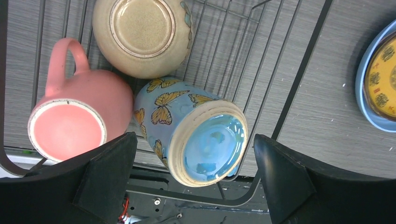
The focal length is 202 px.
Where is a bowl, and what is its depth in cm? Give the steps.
Pixel: (145, 35)
Edges: (95, 39), (192, 39)
Apparent span = 192 - 95 = 97 px
Physical span ≈ 9.8 cm
Depth = focal length × physical span / apparent span = 202 × 9.8 / 97 = 20.4 cm
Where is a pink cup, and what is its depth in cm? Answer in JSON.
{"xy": [79, 116], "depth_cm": 15.7}
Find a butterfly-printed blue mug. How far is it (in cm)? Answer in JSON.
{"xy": [196, 135], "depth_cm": 15.8}
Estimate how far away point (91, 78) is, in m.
0.193
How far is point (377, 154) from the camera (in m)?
0.389
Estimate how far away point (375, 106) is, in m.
0.329
